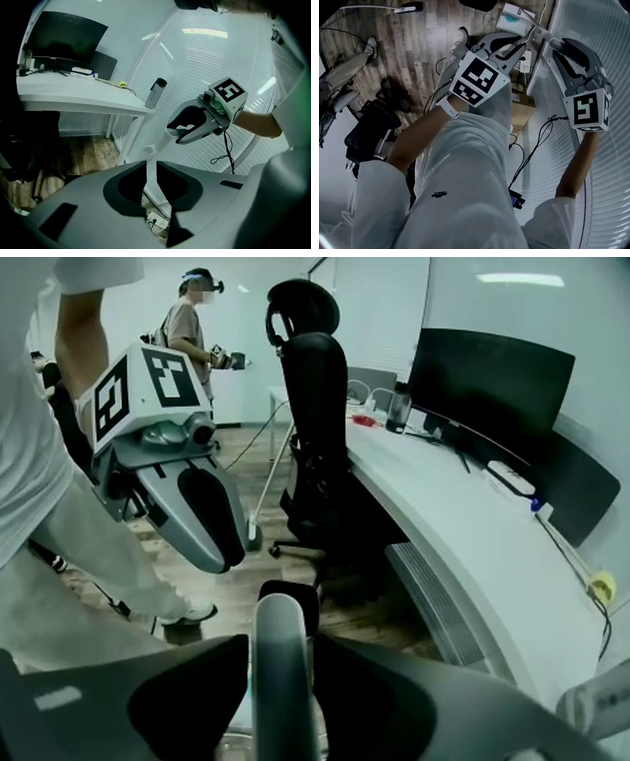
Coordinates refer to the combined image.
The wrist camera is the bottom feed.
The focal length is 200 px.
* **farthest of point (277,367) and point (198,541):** Point (277,367)
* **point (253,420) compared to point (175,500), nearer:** Point (175,500)
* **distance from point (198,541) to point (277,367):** 302 cm
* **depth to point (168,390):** 12 cm
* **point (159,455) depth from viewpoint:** 13 cm
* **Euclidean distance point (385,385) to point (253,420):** 230 cm
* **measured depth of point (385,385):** 115 cm
